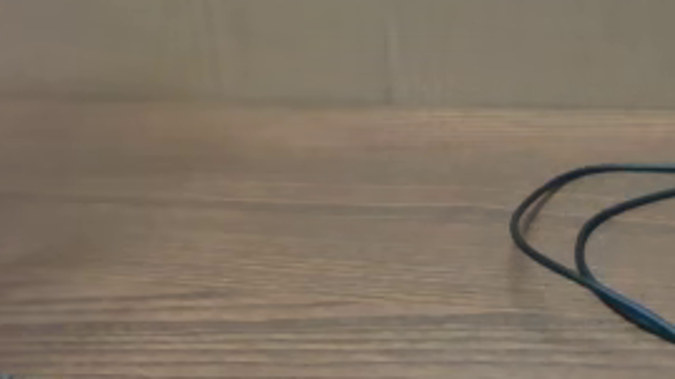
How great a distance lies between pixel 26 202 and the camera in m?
0.582

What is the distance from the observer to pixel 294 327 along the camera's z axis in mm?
422

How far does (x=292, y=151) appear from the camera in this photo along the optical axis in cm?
60.0

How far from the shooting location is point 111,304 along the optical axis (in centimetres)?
45.9

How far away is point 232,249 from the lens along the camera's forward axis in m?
0.492

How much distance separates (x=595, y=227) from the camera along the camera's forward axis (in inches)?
18.17

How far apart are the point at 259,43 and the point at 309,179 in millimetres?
161

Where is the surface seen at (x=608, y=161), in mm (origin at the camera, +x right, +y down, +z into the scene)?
(183, -18, 530)

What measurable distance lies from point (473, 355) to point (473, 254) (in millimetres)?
85

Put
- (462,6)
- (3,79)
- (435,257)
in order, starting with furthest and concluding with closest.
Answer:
(3,79) → (462,6) → (435,257)

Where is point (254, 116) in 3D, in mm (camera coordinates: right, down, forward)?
(-64, -59, 666)

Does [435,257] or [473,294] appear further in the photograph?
[435,257]

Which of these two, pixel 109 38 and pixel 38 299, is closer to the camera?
pixel 38 299

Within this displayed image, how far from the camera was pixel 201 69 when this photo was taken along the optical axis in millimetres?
698

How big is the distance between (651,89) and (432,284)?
26.9 cm

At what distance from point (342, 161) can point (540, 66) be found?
170 mm

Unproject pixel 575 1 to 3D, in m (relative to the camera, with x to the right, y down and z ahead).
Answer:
(0.175, -0.138, 0.572)

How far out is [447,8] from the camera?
60.6 cm

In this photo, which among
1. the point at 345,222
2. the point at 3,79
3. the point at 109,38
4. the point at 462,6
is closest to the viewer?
the point at 345,222

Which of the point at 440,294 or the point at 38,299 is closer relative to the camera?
the point at 440,294

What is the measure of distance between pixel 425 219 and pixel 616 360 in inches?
6.36

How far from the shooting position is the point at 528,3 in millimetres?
584

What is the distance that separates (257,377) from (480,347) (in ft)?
0.343
